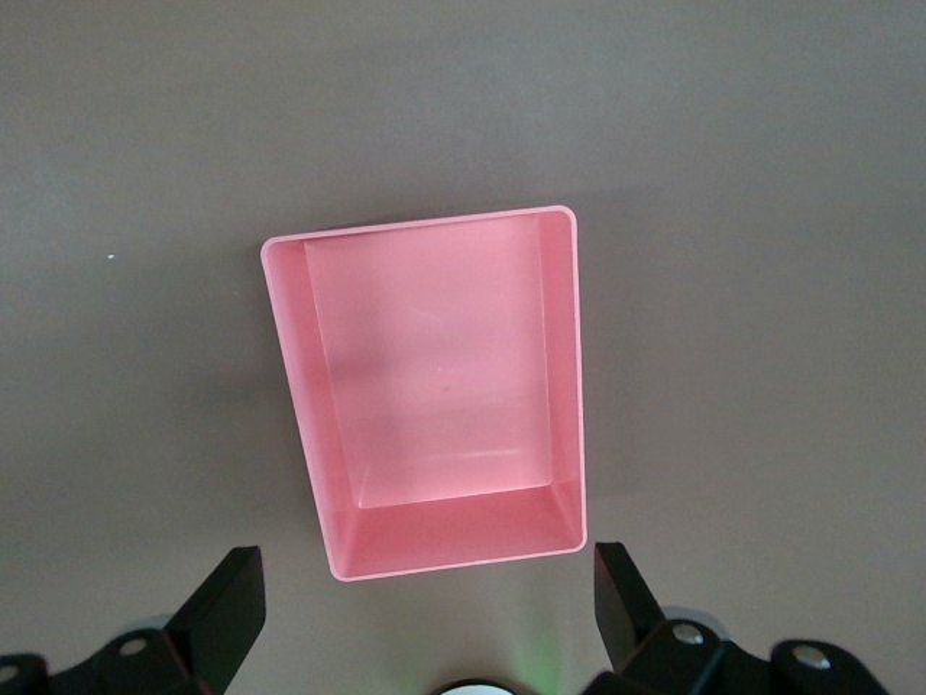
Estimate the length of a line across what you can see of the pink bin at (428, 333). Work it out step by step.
True span ≈ 32.1 cm
Edges: (416, 221), (459, 565)
Span in the image = √((459 − 416)² + (565 − 221)²) = 347 px
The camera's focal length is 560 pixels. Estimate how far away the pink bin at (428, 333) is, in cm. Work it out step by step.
Distance = focal length × true span / span in the image = 560 × 32.1 / 347 = 51.8 cm
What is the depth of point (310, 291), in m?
0.523
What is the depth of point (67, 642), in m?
0.631
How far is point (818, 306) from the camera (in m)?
0.556
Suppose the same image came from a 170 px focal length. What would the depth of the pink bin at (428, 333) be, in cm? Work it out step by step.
Distance = focal length × true span / span in the image = 170 × 32.1 / 347 = 15.7 cm
